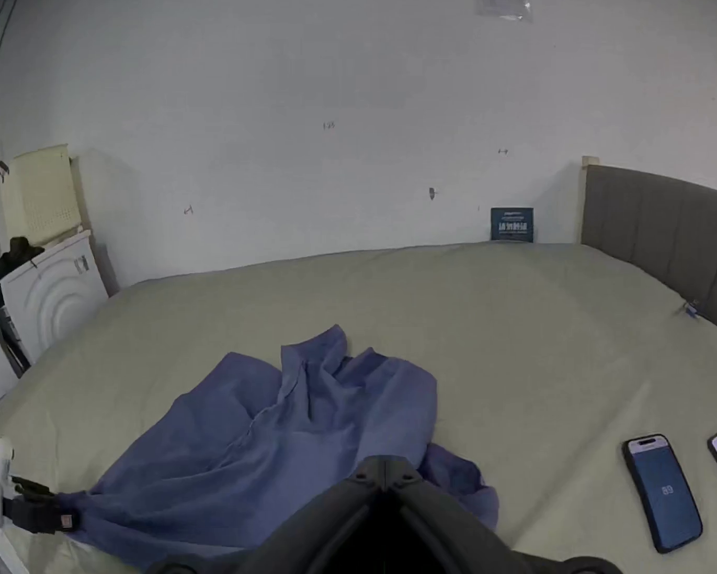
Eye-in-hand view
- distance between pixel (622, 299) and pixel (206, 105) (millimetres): 1479
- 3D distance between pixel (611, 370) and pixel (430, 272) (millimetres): 515
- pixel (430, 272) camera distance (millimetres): 778
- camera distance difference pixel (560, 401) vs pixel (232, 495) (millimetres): 55
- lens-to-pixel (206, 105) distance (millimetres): 963
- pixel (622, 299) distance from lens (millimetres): 478
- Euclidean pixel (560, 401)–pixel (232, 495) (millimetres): 418
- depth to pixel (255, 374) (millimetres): 443
